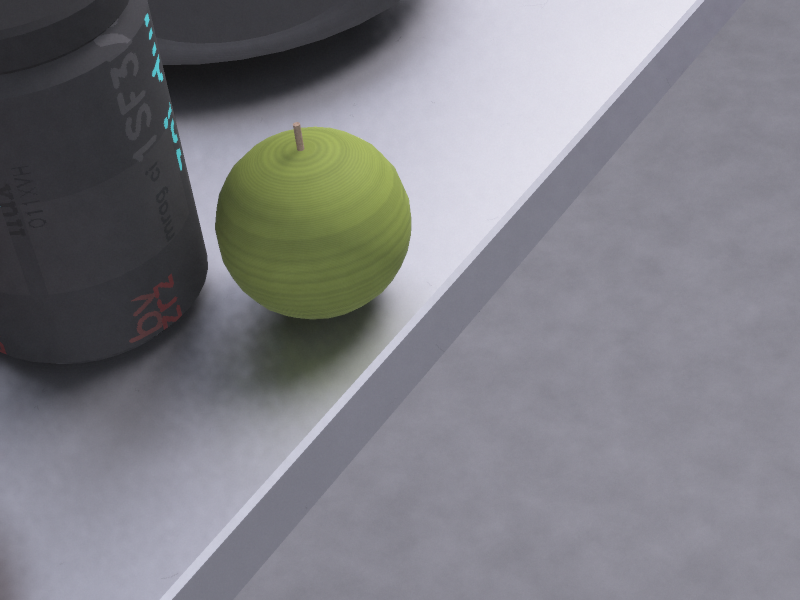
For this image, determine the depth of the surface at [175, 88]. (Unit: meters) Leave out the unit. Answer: 0.684
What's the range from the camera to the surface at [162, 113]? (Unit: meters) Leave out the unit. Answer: 0.518
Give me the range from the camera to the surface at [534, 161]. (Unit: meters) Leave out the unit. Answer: 0.614
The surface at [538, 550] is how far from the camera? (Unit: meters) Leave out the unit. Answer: 1.647
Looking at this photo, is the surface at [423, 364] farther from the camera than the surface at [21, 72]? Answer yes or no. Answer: yes
